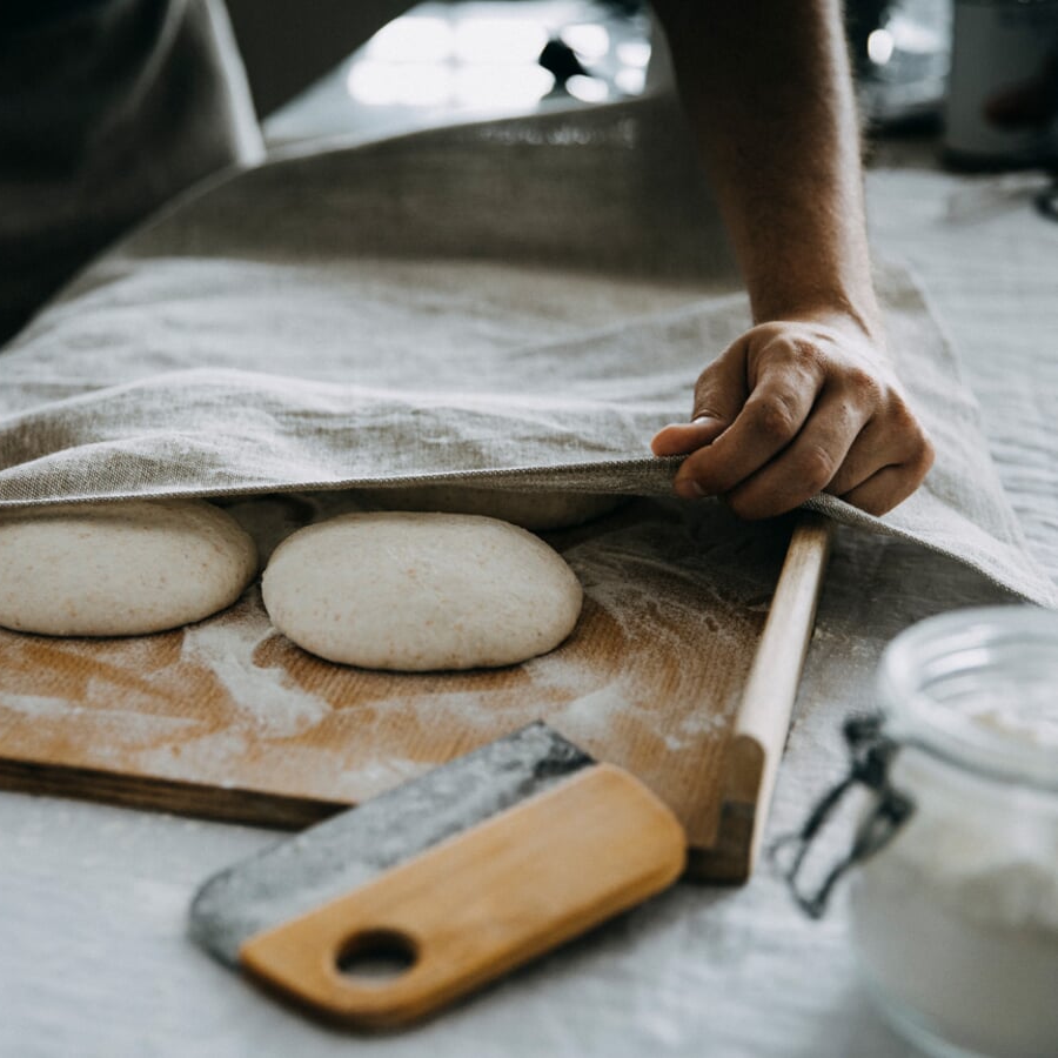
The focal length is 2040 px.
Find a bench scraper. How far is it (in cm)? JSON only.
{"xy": [441, 881], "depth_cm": 59.1}
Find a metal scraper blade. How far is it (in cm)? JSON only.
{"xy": [377, 836], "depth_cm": 61.5}
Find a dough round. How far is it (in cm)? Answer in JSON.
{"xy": [95, 564], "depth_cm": 74.4}
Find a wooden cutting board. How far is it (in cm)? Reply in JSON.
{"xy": [341, 722], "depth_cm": 68.4}
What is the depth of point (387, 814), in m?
0.623
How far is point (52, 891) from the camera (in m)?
0.617
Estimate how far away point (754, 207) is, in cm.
86.2
